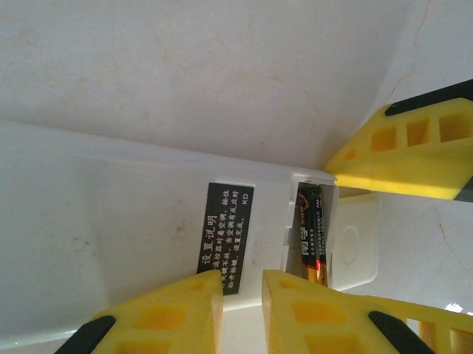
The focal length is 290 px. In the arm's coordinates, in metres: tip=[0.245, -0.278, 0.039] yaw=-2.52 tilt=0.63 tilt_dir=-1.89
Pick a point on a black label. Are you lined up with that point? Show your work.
Black label: at (229, 200)
Where the gripper would land if it went straight down: (233, 278)
Gap right in the picture ≈ -0.002 m
Gap up in the picture ≈ 0.027 m
Picture right, in the arm's axes = (cos(yaw), sin(yaw)) = (cos(-2.52), sin(-2.52)) = (-0.813, -0.582)
Picture up, in the arm's axes = (-sin(yaw), cos(yaw)) = (0.582, -0.813)
Move = gap right * picture right + gap up * picture up = -0.002 * (-0.813, -0.582) + 0.027 * (0.582, -0.813) = (0.017, -0.021) m
Goal = tip + move = (0.245, -0.278) + (0.017, -0.021) = (0.262, -0.299) m
Distance to move = sqrt(0.017^2 + (-0.021)^2) = 0.027 m
Lined up (within 0.02 m)? 0.027 >= 0.02, so no
